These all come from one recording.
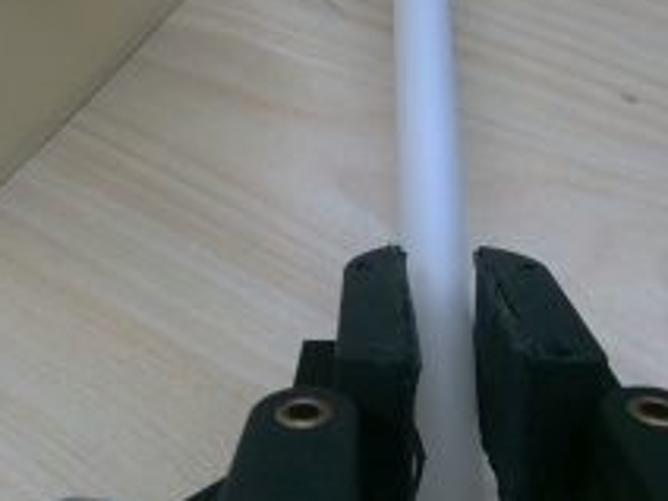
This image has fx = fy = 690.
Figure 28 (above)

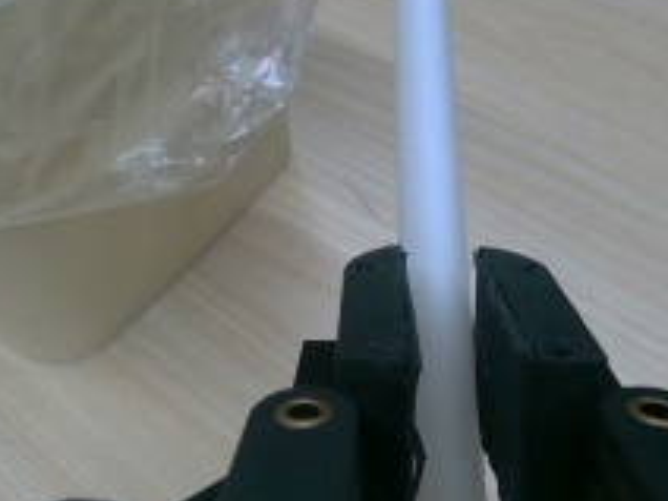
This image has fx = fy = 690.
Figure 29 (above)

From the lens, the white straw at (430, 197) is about 4.8 inches away.
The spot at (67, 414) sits 9.2 inches from the camera.
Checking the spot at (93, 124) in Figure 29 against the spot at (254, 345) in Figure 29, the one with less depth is the spot at (93, 124) in Figure 29.
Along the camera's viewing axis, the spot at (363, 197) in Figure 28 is 6.3 inches out.
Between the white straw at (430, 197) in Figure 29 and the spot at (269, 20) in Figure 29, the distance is 4.5 inches.
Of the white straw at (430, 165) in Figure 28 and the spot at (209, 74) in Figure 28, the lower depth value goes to the white straw at (430, 165) in Figure 28.
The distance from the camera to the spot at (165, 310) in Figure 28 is 5.8 inches.
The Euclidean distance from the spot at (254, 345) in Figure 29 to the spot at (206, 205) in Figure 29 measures 2.1 inches.
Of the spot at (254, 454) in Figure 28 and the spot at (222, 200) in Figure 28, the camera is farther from the spot at (222, 200) in Figure 28.
